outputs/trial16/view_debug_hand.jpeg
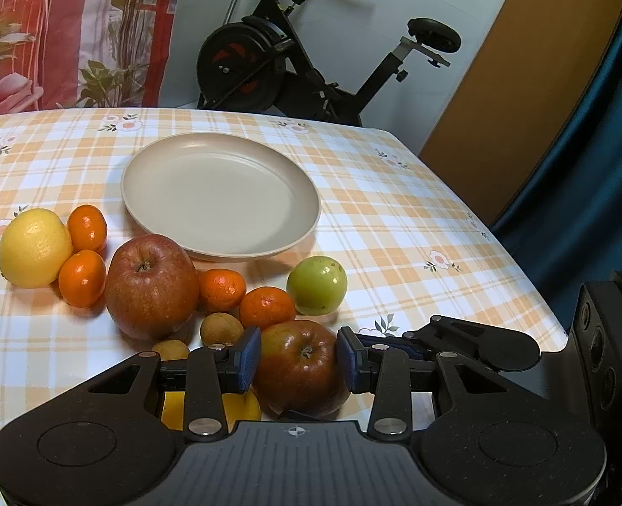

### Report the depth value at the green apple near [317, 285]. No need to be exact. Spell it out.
Twenty-three centimetres

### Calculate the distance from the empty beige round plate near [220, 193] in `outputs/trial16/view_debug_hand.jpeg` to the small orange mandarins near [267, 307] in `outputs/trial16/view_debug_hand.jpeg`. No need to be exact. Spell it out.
Sixteen centimetres

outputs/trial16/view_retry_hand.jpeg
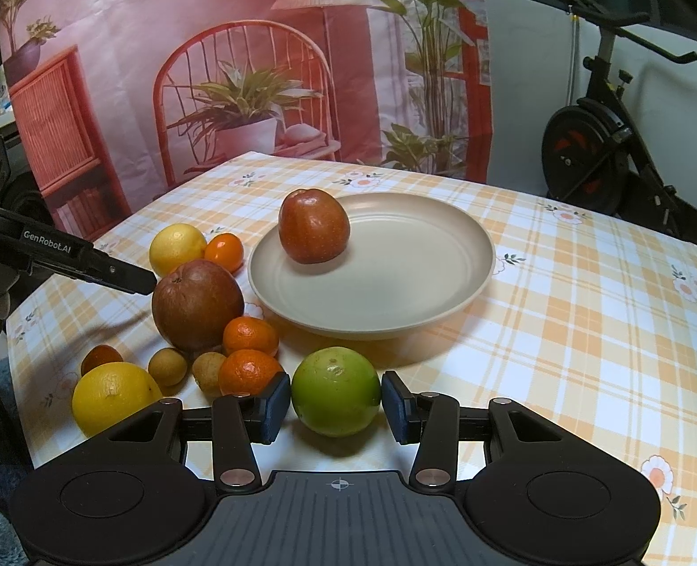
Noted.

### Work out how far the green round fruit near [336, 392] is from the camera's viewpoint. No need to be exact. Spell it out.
Thirteen centimetres

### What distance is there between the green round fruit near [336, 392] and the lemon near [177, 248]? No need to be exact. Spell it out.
Twenty-two centimetres

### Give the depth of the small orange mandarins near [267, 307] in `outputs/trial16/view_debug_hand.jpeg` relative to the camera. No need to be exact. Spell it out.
Twenty centimetres

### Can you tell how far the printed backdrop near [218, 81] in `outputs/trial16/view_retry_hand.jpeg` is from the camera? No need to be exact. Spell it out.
Fifty-eight centimetres

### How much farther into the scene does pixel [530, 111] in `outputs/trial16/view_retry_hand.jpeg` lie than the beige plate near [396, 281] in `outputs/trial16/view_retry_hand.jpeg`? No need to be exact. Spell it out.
Ninety-one centimetres

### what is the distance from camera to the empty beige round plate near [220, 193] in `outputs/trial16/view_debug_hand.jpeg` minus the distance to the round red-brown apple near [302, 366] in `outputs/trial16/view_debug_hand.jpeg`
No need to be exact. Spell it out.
Sixteen centimetres

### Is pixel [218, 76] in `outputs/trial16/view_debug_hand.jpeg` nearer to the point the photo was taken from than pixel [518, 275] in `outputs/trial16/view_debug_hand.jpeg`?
No

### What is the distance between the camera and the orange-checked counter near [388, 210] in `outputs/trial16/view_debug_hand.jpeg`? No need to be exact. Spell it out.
Forty-one centimetres

